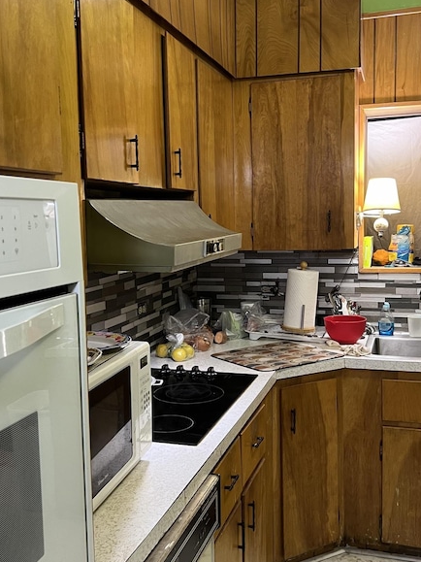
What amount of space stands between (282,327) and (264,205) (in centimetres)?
62

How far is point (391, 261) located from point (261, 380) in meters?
1.25

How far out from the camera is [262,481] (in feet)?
7.23

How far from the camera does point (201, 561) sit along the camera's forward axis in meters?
1.48

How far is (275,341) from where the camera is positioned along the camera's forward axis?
284 cm

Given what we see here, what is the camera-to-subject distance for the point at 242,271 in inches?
129

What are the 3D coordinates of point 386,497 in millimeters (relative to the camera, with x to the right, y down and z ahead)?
(755, 928, 2607)

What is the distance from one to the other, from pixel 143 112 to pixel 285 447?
58.5 inches

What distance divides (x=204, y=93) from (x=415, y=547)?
212cm

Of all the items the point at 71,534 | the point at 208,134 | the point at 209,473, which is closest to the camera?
the point at 71,534

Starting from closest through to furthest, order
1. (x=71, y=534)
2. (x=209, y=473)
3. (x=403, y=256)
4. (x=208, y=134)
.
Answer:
1. (x=71, y=534)
2. (x=209, y=473)
3. (x=208, y=134)
4. (x=403, y=256)

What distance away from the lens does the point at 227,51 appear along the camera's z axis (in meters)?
2.73

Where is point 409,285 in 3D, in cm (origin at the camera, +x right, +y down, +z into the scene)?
(102, 2, 309)

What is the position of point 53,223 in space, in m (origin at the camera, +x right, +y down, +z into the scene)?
(-0.21, -0.08, 0.80)

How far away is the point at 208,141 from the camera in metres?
2.52

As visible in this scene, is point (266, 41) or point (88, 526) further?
point (266, 41)

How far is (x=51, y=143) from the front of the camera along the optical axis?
0.90 m

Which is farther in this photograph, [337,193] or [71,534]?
[337,193]

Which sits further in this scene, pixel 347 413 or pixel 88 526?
pixel 347 413

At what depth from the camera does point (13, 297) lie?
2.46 feet

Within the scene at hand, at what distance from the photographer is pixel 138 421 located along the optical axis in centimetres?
149

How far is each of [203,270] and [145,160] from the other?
1494 millimetres

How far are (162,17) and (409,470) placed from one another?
204 centimetres
